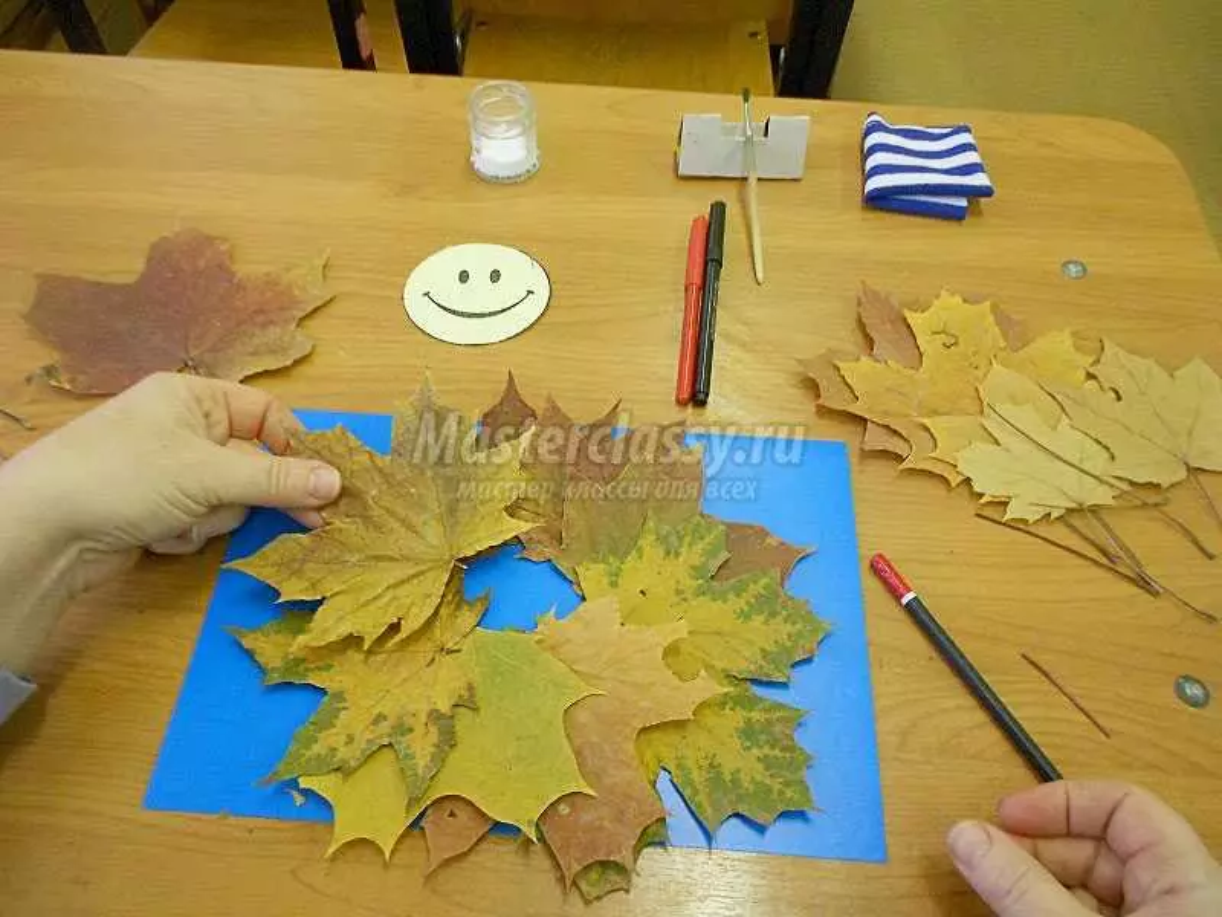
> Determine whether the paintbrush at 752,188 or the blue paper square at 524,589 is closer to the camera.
The blue paper square
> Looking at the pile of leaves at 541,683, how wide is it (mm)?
265 mm
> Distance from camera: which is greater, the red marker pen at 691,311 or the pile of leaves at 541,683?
The red marker pen
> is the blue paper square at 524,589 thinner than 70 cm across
Yes
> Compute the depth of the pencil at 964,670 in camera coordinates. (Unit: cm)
56.1 cm
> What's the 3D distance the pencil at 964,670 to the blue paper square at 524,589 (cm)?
20.9 cm
